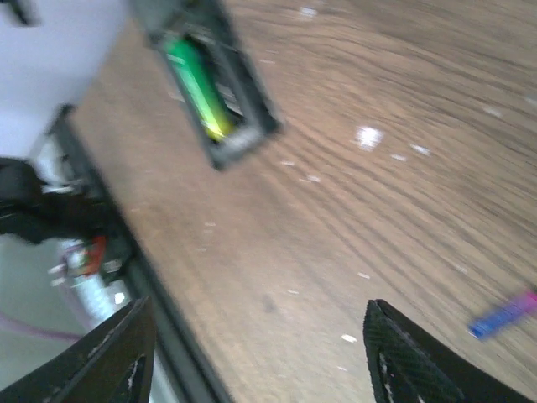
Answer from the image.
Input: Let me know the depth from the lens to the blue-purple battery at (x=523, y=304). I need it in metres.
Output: About 0.197 m.
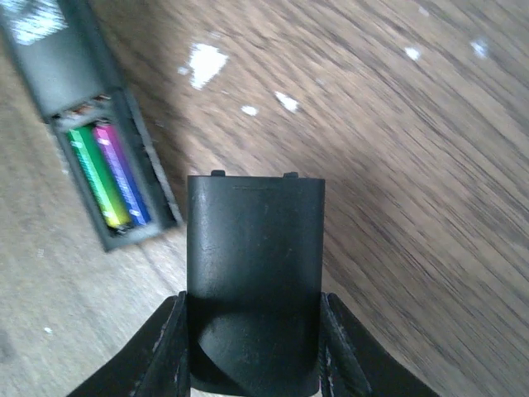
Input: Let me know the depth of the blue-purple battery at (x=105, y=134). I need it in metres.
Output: About 0.126 m.
